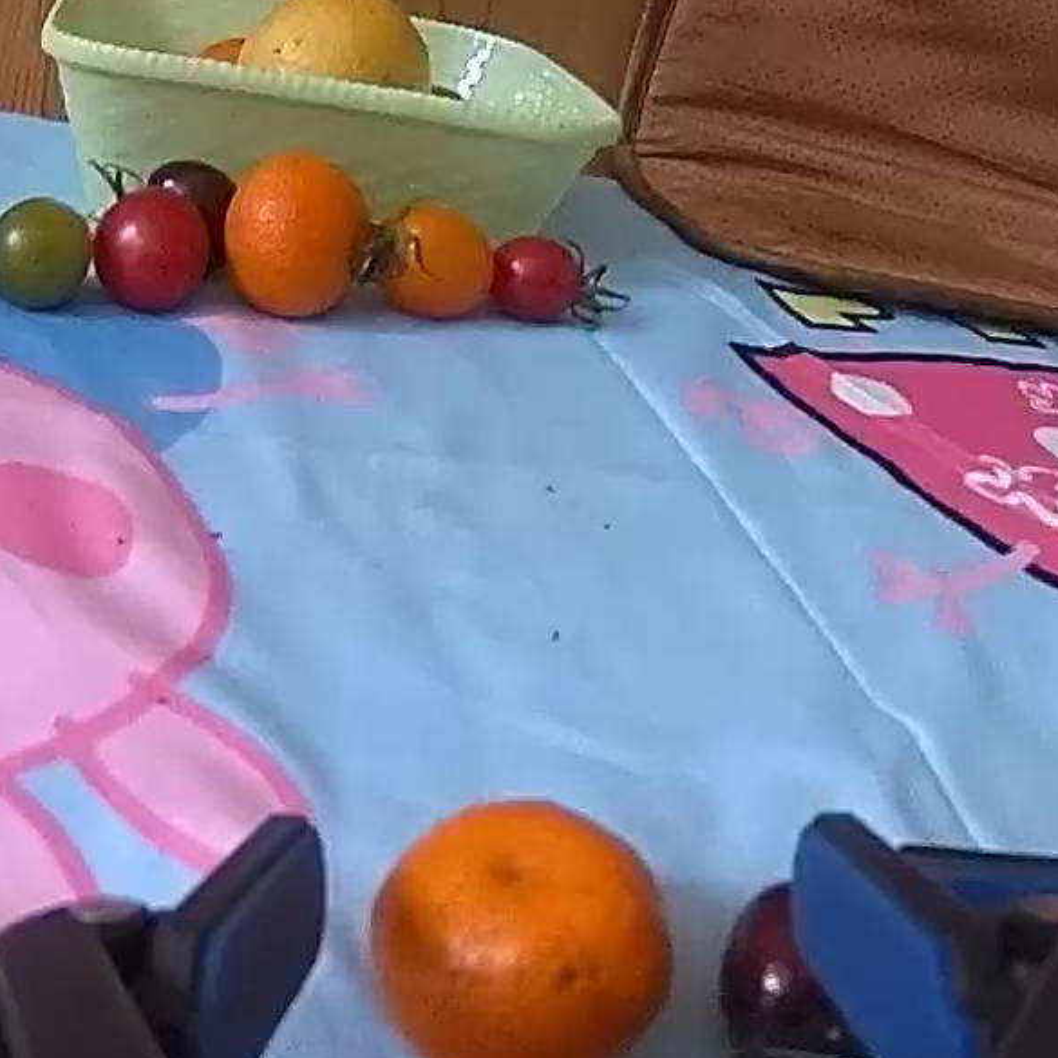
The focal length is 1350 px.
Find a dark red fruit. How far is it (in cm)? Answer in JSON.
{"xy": [149, 246], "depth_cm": 30.7}
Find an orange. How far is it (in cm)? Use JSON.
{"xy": [521, 957], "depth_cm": 14.5}
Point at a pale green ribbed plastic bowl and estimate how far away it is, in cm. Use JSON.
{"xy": [521, 123], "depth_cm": 35.9}
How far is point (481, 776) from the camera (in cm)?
21.0
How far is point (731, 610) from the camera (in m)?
0.27
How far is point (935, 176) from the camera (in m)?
0.62
